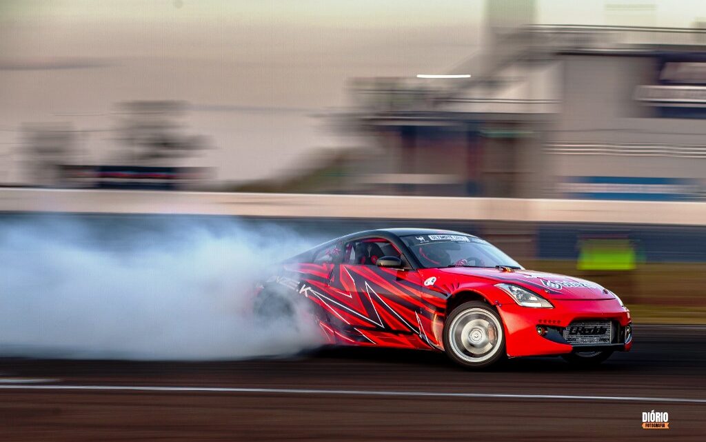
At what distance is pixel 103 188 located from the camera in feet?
125

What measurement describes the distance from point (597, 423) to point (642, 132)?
32.2 m

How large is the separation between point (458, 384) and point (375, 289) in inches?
63.7

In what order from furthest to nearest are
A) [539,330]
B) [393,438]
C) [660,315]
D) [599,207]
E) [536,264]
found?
[599,207]
[536,264]
[660,315]
[539,330]
[393,438]

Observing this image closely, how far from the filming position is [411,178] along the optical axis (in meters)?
34.6

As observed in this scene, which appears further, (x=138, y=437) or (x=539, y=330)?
(x=539, y=330)

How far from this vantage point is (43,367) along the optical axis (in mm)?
7422

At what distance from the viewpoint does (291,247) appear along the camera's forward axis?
11258 mm

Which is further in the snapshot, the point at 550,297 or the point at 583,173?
the point at 583,173

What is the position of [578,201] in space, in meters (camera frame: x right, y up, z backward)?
(8.53, 0.73, -33.22)

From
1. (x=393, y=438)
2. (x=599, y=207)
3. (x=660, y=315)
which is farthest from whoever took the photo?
(x=599, y=207)

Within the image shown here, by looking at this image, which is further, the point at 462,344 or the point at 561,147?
the point at 561,147

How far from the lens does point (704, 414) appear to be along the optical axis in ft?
18.3

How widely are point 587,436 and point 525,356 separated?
2.16m

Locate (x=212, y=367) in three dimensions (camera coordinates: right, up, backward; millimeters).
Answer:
(-1189, -1244, -7449)

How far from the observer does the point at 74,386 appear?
640cm

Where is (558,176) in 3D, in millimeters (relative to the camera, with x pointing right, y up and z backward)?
(8191, 1784, -35000)

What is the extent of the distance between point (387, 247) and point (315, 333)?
1080 mm

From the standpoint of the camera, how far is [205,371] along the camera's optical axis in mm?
7246

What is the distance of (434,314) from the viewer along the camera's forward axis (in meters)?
7.43

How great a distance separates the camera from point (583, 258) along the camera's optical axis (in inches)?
604

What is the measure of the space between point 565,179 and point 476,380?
95.6 feet

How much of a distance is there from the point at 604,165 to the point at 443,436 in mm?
31064
